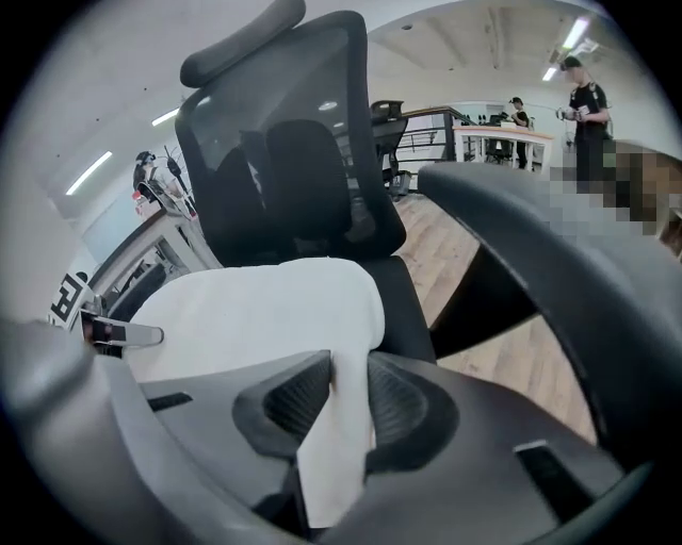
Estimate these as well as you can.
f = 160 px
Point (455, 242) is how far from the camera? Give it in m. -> 0.973 metres.
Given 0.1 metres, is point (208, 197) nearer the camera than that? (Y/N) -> N.
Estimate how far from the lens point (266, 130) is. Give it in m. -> 0.227 metres.
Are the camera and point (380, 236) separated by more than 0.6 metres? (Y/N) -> N.
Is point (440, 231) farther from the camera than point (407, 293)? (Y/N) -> Y.
